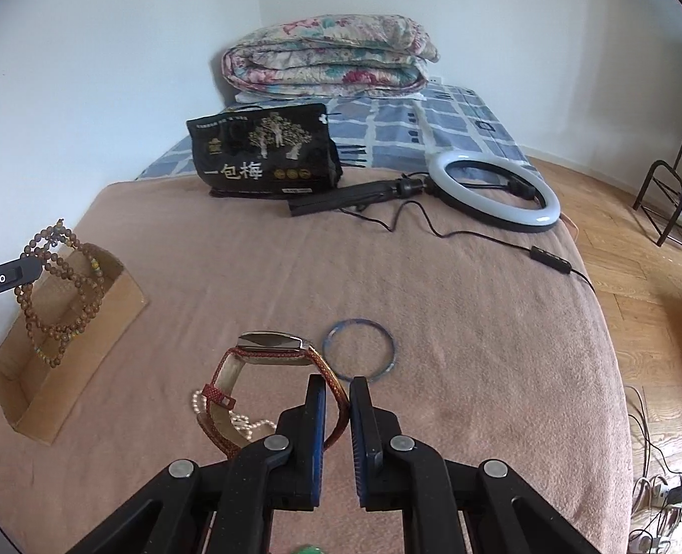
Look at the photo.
I'd like to know which is nearer the camera: the cardboard box at (95,316) or the spot at (177,125).
A: the cardboard box at (95,316) B: the spot at (177,125)
A
The spot at (323,347) — depth?
A: 148 mm B: 294 mm C: 74 mm
B
Along the viewing direction, how far away is the spot at (501,357)?
A: 415 mm B: 277 mm
B
Tell me the distance between the camera and the spot at (197,376).
A: 274 mm B: 1264 mm C: 128 mm D: 589 mm
A
